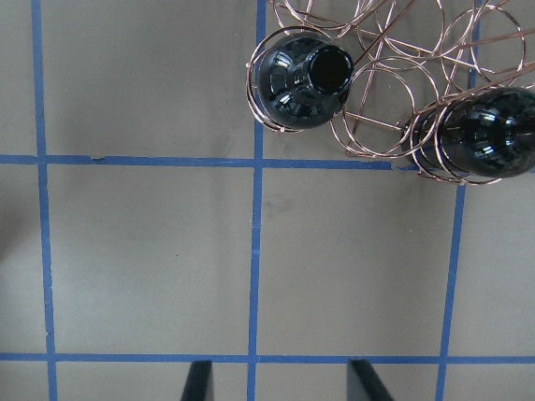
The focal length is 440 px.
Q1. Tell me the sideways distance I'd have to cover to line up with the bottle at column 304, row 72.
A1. 20 mm to the right

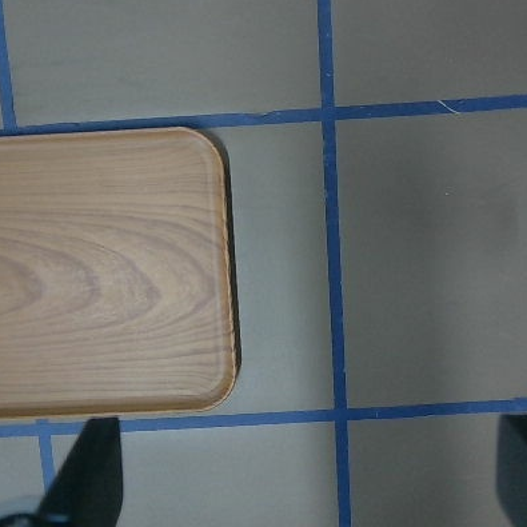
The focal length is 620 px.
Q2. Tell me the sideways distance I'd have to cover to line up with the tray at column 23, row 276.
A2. 199 mm to the left

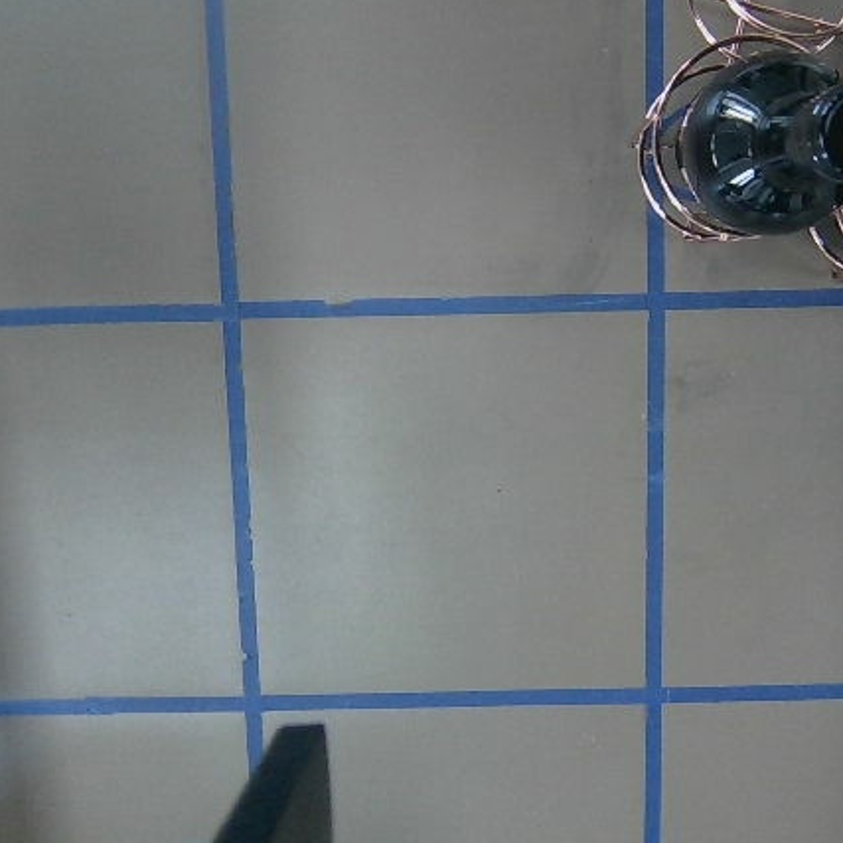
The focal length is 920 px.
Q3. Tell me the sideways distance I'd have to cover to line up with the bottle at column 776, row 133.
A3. 73 mm to the right

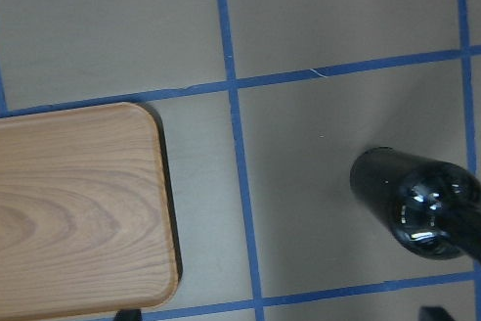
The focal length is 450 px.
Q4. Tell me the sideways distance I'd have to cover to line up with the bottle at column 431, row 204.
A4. 118 mm to the right

